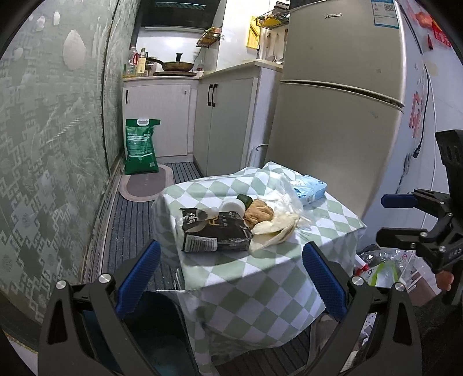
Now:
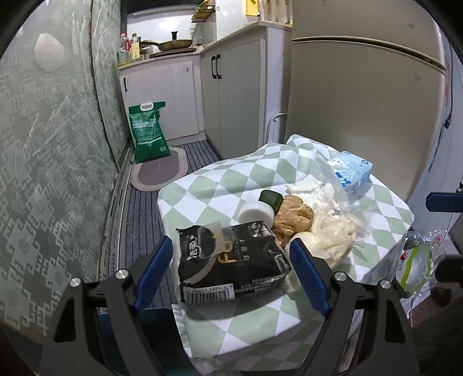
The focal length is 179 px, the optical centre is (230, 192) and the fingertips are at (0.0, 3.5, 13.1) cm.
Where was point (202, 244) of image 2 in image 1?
[199, 215]
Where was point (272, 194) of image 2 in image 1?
[245, 196]
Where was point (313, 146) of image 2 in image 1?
[282, 171]
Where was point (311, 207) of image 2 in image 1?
[272, 208]
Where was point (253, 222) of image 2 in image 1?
[229, 212]
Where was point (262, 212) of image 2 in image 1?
[237, 205]
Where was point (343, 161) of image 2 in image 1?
[303, 181]
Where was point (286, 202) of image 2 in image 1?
[254, 202]
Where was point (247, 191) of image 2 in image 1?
[228, 196]
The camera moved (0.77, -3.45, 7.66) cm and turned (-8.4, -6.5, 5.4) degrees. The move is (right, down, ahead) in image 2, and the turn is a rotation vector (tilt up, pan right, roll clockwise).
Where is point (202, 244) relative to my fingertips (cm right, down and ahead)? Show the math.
Match in image 1: (199, 215)
Lens distortion: small
Corrected for the turn = (199, 215) rotated by (8.4, 6.5, -5.4) degrees = (221, 190)
Shift in y = 190 - 244 = -54 px
Pixels from centre = 190 - 192 = -2 px
Depth = (focal length · move down - pixels from centre · move ahead) / shift = (179 · (-3.45) - (-2) · 7.66) / (-54) = (-617.55 - (-15.32)) / (-54) = -602.23 / (-54) = 11.2 cm
Right of the camera ≈ -1.8 cm
Down from the camera ≈ 3.4 cm
Offset = (right, down, depth) - fingertips = (-1.8, 3.4, 11.2) - (0.0, 3.5, 13.1) = (-1.8, -0.1, -1.9) cm
If I closed now, would that point be between the fingertips? yes
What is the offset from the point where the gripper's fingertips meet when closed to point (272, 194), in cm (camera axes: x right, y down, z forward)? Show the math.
Match in image 1: (245, 196)
Lens distortion: small
Corrected for the turn = (245, 196) rotated by (8.4, 6.5, -5.4) degrees = (265, 167)
Shift in y = 167 - 194 = -27 px
Pixels from centre = 167 - 192 = -25 px
Depth = (focal length · move down - pixels from centre · move ahead) / shift = (179 · (-3.45) - (-25) · 7.66) / (-27) = (-617.55 - (-191.5)) / (-27) = -426.05 / (-27) = 15.8 cm
Right of the camera ≈ 3.9 cm
Down from the camera ≈ 0.2 cm
Offset = (right, down, depth) - fingertips = (3.9, 0.2, 15.8) - (0.0, 3.5, 13.1) = (3.9, -3.3, 2.7) cm
If I closed now, would that point be between the fingertips? no
